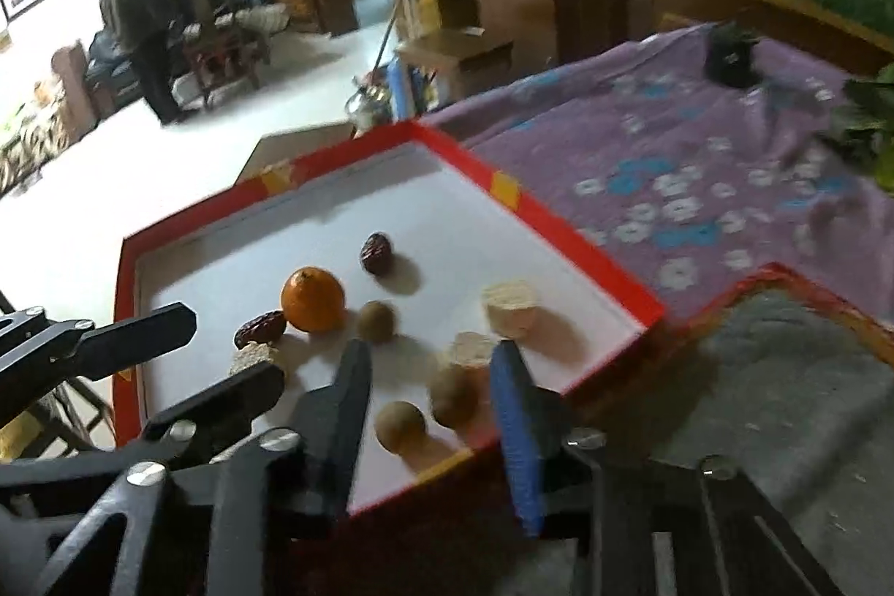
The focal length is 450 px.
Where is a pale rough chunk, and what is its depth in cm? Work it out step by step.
Location: (511, 303)
Edges: (505, 282), (519, 338)
Size in the image = √((519 − 505)² + (338 − 282)²) = 58 px
Actual size ≈ 2.9 cm
Depth = focal length × actual size / size in the image = 450 × 2.9 / 58 = 22.5 cm
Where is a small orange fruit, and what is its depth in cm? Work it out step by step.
Location: (311, 293)
Edges: (312, 267), (312, 333)
Size in the image = 333 − 267 = 66 px
Actual size ≈ 3.4 cm
Depth = focal length × actual size / size in the image = 450 × 3.4 / 66 = 23.2 cm
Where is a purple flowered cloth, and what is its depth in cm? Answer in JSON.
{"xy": [694, 180], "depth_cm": 29.3}
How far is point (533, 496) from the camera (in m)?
0.067
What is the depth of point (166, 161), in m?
2.275
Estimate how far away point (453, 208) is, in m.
0.305
